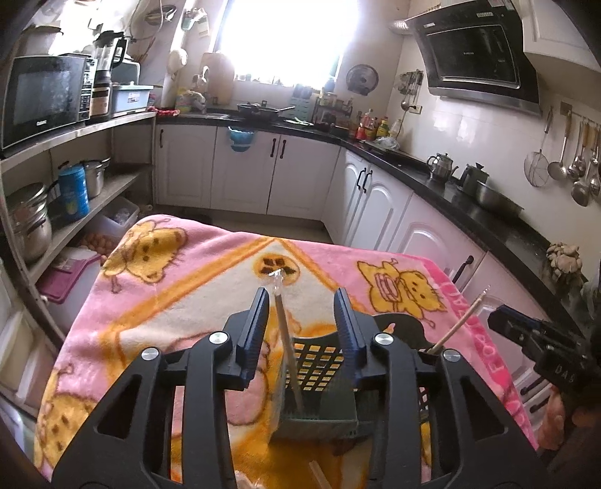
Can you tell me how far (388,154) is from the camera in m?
1.05

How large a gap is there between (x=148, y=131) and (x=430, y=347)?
5.444 ft

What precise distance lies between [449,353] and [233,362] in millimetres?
75

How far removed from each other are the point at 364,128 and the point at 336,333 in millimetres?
1751

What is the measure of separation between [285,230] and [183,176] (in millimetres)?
810

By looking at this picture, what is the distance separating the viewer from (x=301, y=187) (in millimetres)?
1581

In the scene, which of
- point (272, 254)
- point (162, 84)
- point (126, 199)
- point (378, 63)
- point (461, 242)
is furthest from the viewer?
point (378, 63)

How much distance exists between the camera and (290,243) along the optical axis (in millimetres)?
527

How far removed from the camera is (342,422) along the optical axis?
13.5 centimetres

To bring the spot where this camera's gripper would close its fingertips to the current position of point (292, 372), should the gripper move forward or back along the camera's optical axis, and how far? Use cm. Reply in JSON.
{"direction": "forward", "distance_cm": 2.9}

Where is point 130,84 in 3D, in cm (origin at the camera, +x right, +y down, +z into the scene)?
(-92.1, -84.2, 78.3)

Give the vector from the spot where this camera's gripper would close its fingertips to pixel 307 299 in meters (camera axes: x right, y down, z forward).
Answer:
(0.014, 0.067, 0.259)

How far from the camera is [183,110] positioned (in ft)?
4.78

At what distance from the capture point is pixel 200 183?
1437mm

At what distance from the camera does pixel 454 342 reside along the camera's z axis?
1.150 ft

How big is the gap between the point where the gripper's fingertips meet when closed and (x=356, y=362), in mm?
66

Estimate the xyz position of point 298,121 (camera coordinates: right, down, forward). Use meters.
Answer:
(-0.013, -0.948, 1.685)

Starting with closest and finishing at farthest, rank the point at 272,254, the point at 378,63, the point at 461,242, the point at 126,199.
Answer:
1. the point at 272,254
2. the point at 461,242
3. the point at 126,199
4. the point at 378,63

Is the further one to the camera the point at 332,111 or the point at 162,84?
the point at 332,111

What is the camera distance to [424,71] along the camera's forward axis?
4.180ft

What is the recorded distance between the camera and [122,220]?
0.92 metres

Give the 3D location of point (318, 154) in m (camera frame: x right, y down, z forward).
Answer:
(0.121, -0.565, 1.465)

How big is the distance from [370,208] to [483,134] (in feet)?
2.69

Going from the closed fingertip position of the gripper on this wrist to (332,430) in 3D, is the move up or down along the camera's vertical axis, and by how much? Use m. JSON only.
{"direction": "down", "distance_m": 0.130}

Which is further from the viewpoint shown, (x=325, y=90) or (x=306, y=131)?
(x=325, y=90)

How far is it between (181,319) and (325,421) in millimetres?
249

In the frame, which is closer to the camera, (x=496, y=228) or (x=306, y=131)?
(x=496, y=228)
